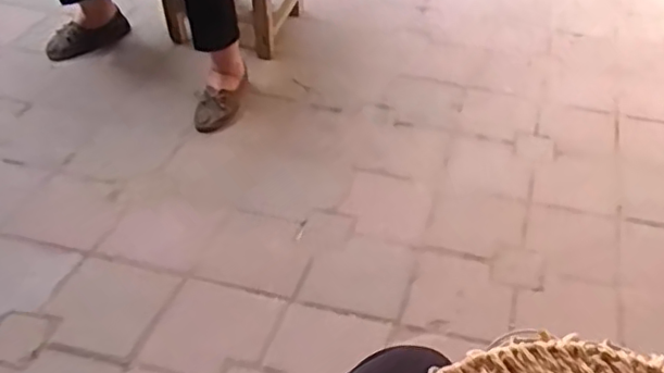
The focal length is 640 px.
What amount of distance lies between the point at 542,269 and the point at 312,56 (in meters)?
0.969

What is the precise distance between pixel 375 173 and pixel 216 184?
0.360 m

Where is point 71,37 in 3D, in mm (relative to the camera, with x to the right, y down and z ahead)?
(-717, -409, 1938)

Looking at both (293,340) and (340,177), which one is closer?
(293,340)

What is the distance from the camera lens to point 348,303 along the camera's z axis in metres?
1.195

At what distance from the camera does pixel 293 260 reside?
129.5cm

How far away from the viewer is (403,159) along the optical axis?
5.075 ft

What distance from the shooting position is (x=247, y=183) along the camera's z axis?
146.1 centimetres

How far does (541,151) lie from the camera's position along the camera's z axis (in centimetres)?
155.3

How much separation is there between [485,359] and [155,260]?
1.037 meters

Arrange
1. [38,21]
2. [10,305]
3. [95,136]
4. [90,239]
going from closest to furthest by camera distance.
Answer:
1. [10,305]
2. [90,239]
3. [95,136]
4. [38,21]

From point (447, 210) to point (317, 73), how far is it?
0.626 metres

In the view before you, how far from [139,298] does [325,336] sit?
0.355 meters

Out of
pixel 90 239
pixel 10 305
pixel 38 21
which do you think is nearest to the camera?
pixel 10 305

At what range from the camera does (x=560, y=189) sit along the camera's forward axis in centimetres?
142.7

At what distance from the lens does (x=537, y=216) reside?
135.8 cm

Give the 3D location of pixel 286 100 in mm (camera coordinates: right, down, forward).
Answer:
(-111, -220, 1714)

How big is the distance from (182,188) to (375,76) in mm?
659

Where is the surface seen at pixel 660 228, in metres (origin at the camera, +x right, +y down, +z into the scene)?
(0.737, 0.093, 1.346)

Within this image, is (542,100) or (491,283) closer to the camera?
(491,283)

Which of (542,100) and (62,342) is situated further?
(542,100)

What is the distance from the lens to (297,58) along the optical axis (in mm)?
1876

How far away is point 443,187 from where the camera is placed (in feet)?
4.789
